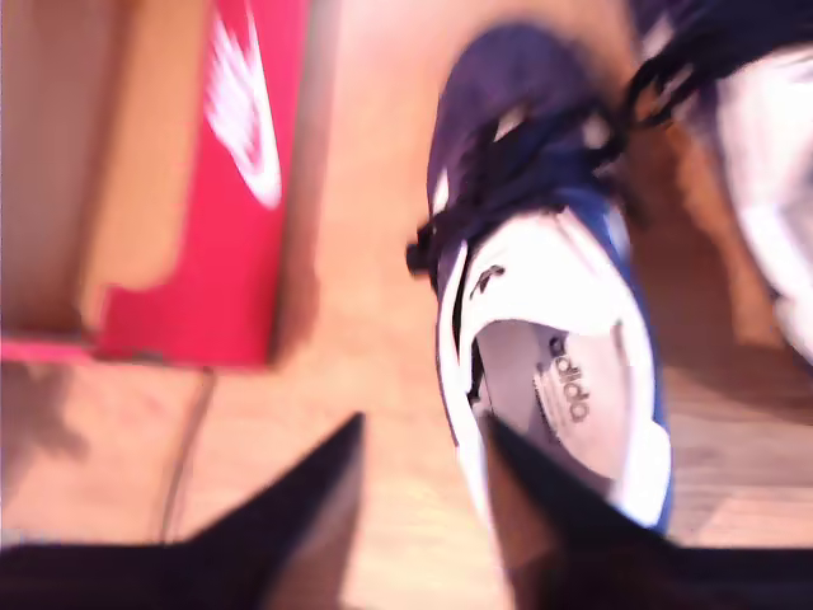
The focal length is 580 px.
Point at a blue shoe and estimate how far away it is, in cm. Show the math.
Location: (521, 247)
Endpoints: (440, 302), (629, 270)
Apparent size = √((629 − 440)² + (302 − 270)²) = 192 px
True size ≈ 7.0 cm
Depth = focal length × true size ÷ apparent size = 580 × 7.0 ÷ 192 = 21.1 cm
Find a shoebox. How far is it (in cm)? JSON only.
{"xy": [150, 108], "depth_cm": 46.9}
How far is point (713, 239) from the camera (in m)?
0.27
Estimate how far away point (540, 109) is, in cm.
25.1
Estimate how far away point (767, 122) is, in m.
0.19
